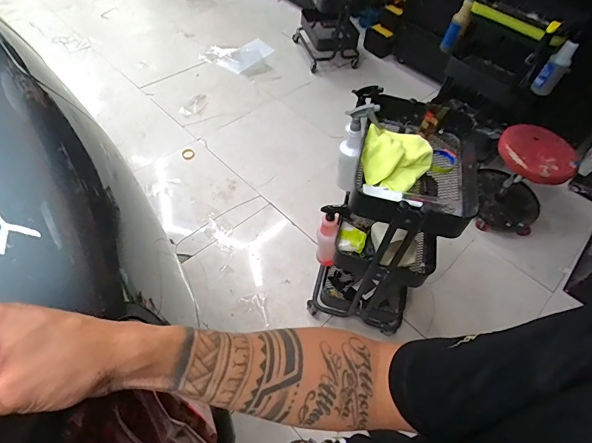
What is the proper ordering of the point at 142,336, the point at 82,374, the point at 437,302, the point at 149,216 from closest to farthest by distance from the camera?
the point at 82,374
the point at 142,336
the point at 149,216
the point at 437,302

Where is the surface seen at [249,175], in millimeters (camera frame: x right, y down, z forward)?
(-262, -259, 2112)

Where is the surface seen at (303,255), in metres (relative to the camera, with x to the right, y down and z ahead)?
(0.035, 0.159, 1.756)

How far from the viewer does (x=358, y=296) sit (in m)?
1.324

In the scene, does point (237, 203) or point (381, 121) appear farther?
point (237, 203)

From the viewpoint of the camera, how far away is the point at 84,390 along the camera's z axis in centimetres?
21.6

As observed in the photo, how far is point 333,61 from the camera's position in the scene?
106.24 inches

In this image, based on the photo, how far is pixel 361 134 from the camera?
110.5 cm

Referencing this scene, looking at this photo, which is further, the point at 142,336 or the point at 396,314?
the point at 396,314

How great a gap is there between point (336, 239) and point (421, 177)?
0.328 metres

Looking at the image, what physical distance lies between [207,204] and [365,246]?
0.966 m

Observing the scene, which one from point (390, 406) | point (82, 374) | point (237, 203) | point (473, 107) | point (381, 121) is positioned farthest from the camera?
point (473, 107)

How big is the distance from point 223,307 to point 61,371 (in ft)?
4.331

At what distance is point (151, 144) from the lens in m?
2.046

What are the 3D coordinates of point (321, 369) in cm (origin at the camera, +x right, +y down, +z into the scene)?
(2.0, 11.7, 29.5)

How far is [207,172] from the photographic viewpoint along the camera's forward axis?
2.036 meters

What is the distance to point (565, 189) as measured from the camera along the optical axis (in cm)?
203.1

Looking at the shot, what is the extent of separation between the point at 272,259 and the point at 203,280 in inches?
12.85

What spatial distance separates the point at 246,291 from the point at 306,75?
1731 millimetres

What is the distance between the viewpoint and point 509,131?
5.265ft

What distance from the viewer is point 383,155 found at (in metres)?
1.034

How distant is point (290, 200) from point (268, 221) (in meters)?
0.227

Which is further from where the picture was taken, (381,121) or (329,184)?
(329,184)
